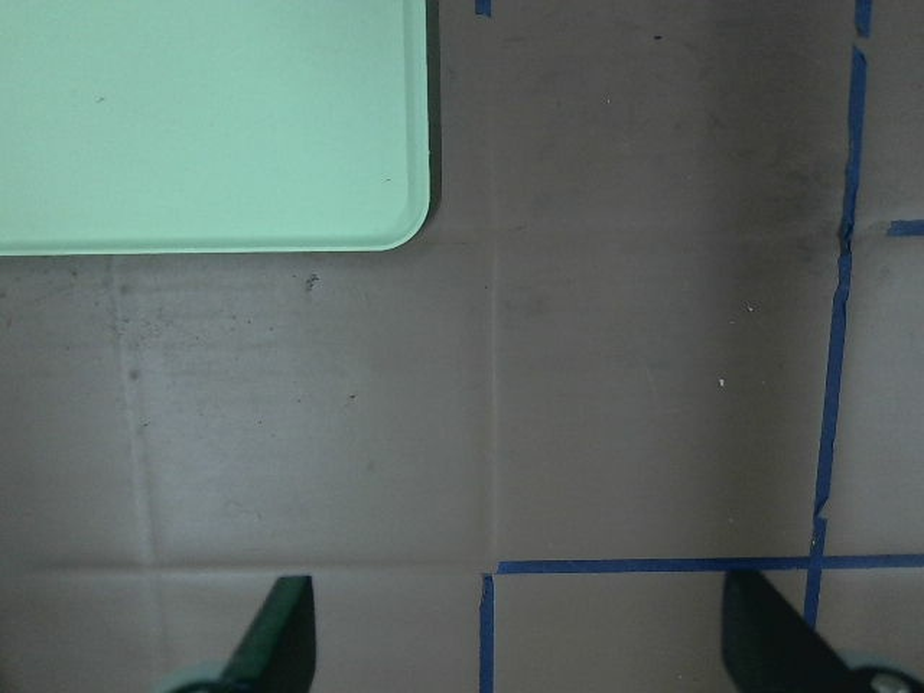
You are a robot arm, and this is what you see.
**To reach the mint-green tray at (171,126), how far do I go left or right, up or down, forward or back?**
left by 199 mm; up by 173 mm; forward by 280 mm

